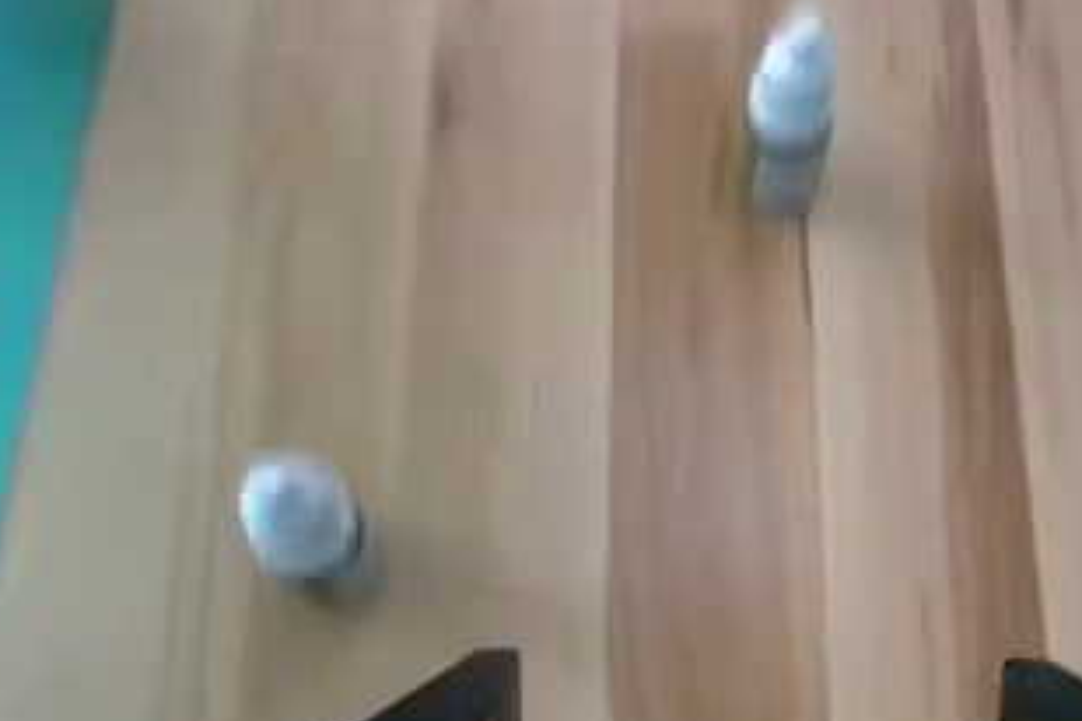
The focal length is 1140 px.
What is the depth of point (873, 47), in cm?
27.1
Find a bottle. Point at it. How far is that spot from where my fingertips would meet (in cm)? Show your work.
Where the fingertips would meet: at (782, 715), depth ≈ 11.0 cm
Bottle: at (789, 89), depth ≈ 22.0 cm
Ahead = object depth − fingertip depth = 22.0 − 11.0 = 11.0 cm
Right of the fingertips ≈ 1.2 cm
Down from the fingertips ≈ -10.2 cm
Straight-line distance = √(ahead² + right² + down²) = √(11.0² + 1.2² + (-10.2)²) = 15.0 cm
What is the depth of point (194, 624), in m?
0.22
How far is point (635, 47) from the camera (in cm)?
26.9
